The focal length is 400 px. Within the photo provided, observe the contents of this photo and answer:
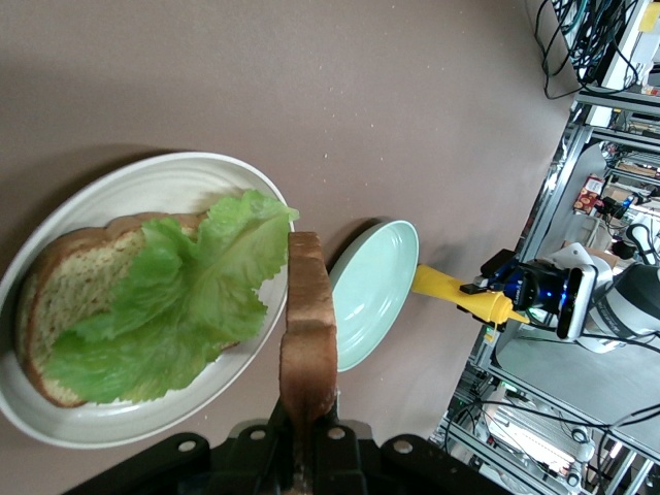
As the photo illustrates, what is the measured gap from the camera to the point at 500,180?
0.851 metres

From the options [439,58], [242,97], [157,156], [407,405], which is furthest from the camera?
[407,405]

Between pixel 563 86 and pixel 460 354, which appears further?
pixel 460 354

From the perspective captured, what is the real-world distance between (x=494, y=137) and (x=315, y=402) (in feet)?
2.277

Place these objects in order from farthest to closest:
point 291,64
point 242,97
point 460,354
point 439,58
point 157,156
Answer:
point 460,354
point 439,58
point 291,64
point 242,97
point 157,156

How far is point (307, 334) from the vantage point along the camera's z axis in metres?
0.138

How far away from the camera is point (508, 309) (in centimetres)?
54.3

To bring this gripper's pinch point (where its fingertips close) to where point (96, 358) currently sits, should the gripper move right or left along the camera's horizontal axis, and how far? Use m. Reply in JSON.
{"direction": "left", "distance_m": 0.117}

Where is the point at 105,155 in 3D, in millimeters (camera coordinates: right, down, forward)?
(-121, -52, 211)

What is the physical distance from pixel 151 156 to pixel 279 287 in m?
0.156

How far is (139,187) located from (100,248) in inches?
1.59

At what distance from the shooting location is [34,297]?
19.1cm

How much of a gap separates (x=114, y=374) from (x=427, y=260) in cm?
53.3

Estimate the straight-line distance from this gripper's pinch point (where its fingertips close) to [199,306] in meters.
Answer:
0.116

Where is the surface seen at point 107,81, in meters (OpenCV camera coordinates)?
(-0.113, -0.085, 0.198)

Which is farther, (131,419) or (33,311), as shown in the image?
(131,419)

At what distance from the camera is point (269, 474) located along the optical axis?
0.101 m

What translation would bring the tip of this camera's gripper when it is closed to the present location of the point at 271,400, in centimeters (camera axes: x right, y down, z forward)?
(-5.9, 10.3, 27.9)

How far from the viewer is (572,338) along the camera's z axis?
555 mm

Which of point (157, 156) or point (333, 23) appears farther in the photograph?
point (333, 23)

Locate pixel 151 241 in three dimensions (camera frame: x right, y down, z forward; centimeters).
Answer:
(-10.1, -0.6, 21.9)

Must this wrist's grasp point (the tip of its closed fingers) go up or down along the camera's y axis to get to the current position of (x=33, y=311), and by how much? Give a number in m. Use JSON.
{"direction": "up", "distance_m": 0.033}

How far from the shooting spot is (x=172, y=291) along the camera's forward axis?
0.234m

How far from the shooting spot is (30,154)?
0.606ft

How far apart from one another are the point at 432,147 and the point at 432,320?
1.425 ft

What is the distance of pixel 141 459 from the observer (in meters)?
0.105

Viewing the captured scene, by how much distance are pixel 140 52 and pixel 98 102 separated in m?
0.034
